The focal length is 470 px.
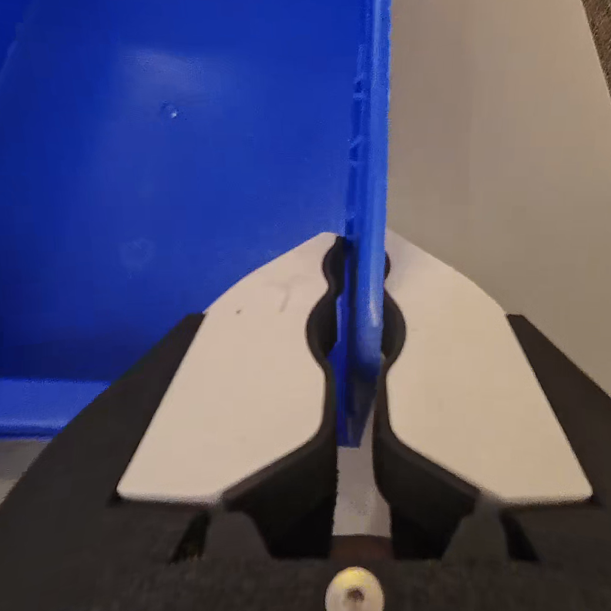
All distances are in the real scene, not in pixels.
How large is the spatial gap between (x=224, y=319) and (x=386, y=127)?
6.1cm

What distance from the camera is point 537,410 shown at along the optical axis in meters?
0.072

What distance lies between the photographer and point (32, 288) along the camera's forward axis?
0.727 ft

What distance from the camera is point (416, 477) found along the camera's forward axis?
69 mm

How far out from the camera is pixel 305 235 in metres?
0.210

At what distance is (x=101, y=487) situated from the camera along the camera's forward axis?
6.9 cm

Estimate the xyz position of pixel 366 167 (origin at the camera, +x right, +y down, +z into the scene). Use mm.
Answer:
(16, -34, 112)

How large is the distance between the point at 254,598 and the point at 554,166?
0.706ft

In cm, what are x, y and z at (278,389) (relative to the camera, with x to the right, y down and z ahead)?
(-0.4, 1.4, 8.1)

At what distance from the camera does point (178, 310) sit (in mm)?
210

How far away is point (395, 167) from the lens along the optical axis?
215 mm

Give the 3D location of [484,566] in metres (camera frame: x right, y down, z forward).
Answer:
(0.020, 0.029, 0.052)

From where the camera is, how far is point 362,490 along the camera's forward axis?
0.182m

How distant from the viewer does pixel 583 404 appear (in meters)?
0.072
